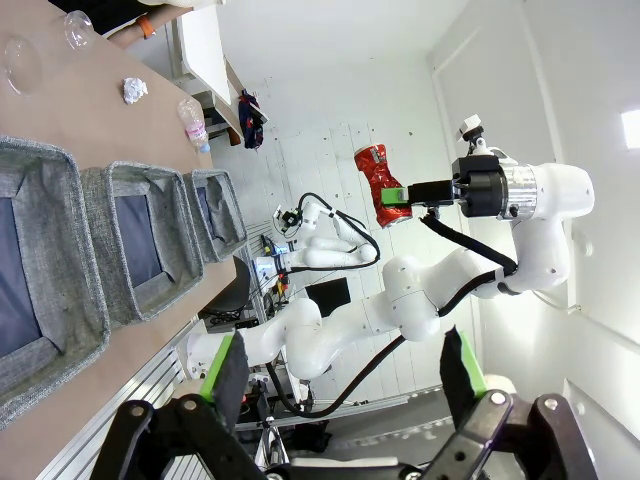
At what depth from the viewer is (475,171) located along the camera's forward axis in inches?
19.12

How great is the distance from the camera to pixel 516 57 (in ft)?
6.309

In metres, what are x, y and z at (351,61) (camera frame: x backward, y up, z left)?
(-3.303, 1.839, -0.288)

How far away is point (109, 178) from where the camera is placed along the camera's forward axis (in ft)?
1.303

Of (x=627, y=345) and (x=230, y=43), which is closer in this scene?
(x=627, y=345)

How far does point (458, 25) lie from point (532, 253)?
9.377ft

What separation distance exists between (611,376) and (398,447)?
2.237 m

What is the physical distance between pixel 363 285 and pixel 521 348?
1639 millimetres

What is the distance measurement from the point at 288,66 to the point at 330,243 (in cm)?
198.9

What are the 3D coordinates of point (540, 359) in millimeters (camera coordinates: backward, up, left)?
(-2371, -879, -1688)

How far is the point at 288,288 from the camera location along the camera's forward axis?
2.596m

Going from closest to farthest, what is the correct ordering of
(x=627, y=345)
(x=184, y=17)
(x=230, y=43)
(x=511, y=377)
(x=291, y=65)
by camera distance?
(x=184, y=17), (x=627, y=345), (x=230, y=43), (x=511, y=377), (x=291, y=65)

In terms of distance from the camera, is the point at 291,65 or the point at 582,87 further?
the point at 291,65

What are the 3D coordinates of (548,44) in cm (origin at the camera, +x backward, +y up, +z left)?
(-156.7, 115.8, -129.8)

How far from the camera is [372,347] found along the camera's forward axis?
3709 mm

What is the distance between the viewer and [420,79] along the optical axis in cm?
335.8

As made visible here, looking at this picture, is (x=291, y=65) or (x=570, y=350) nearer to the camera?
(x=570, y=350)

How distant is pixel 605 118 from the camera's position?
1333mm

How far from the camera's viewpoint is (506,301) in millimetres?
2860

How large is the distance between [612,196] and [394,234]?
2.274 m

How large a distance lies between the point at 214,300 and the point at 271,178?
84.82 inches

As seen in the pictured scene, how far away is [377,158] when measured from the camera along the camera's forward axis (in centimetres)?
51.3

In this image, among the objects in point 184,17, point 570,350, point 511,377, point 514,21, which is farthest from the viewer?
point 511,377
